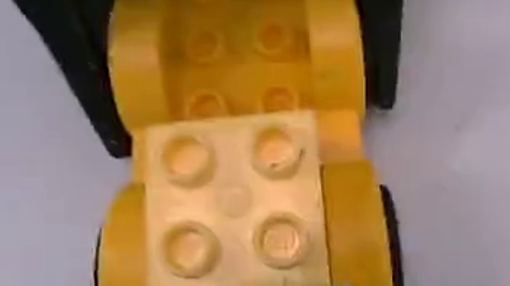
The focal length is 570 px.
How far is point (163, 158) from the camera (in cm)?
10.7
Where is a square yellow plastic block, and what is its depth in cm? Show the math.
Pixel: (233, 183)
Edge pixels: (148, 255), (324, 241)
Apparent span = sqrt((324 - 148)^2 + (255 - 241)^2) = 177 px
Actual span ≈ 3.2 cm
Depth = focal length * actual span / apparent span = 570 * 3.2 / 177 = 10.3 cm
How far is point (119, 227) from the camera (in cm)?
10.7
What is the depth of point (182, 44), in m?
0.130
